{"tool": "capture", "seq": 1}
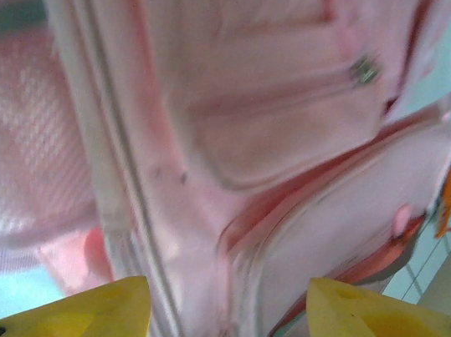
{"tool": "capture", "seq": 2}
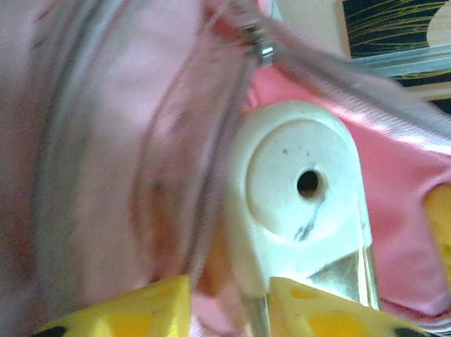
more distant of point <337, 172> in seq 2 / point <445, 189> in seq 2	point <445, 189> in seq 2
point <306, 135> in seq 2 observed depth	9.2 cm
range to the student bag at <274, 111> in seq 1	13.0 cm
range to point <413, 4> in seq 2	66.8 cm
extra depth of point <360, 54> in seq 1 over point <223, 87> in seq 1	3.2 cm
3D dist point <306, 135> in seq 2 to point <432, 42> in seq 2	86.9 cm
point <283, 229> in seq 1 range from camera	15.4 cm
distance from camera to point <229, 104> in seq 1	11.9 cm
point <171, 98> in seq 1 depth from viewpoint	10.5 cm
